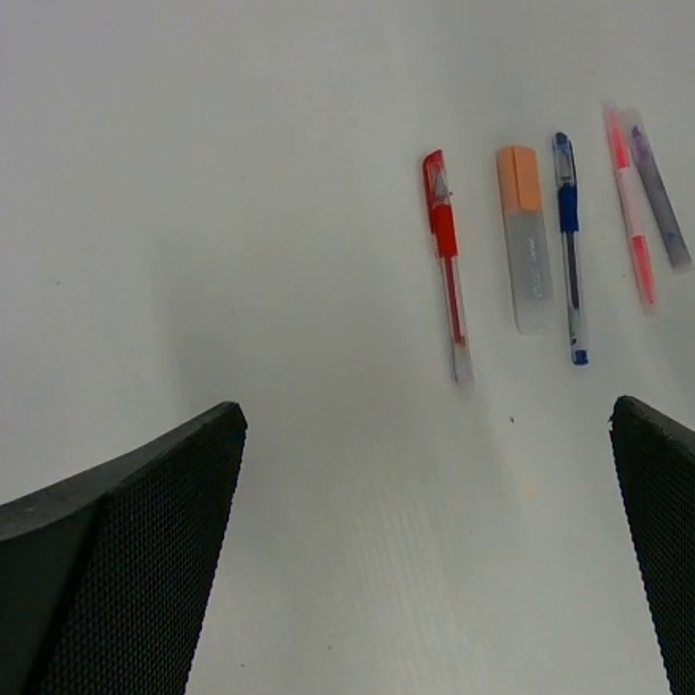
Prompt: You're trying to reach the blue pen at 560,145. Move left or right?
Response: right

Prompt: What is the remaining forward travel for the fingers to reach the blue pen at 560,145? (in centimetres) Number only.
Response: 26.9

